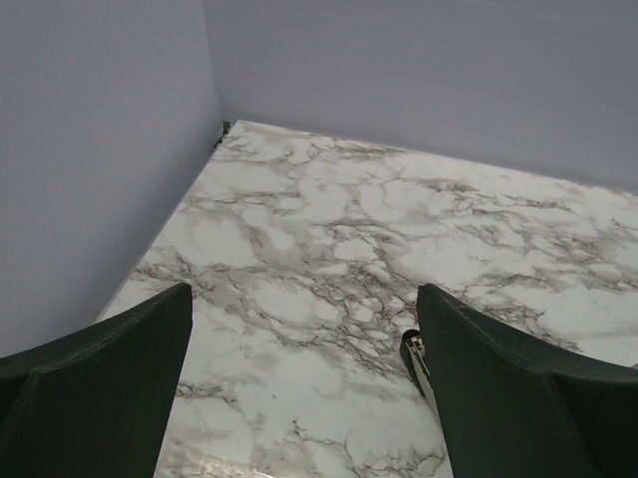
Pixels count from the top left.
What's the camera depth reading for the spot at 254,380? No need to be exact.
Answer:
Approx. 41 cm.
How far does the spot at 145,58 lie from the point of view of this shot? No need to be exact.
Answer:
Approx. 49 cm.
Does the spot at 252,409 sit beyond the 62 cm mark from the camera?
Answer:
Nope.
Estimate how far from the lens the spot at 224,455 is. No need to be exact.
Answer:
Approx. 36 cm.
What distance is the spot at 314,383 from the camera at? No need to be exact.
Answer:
Approx. 41 cm.
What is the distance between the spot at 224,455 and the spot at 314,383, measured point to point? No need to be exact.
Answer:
Approx. 11 cm.
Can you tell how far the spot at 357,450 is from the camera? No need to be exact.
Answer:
Approx. 37 cm.
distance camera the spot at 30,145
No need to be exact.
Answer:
Approx. 35 cm.
